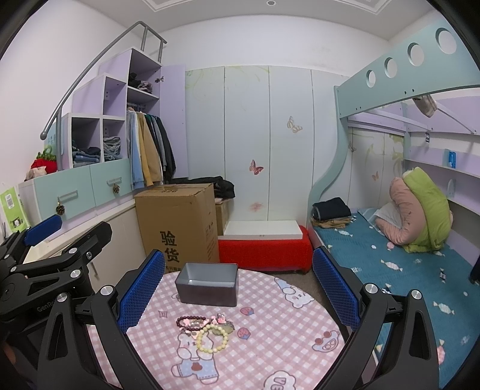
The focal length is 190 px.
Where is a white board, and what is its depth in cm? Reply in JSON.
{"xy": [247, 99], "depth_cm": 147.0}
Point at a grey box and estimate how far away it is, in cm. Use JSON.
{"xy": [197, 290], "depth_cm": 38.3}
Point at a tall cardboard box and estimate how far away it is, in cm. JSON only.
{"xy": [177, 217], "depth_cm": 101.7}
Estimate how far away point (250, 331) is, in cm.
31.7
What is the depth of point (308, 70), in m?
1.316
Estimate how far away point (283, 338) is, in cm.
29.1
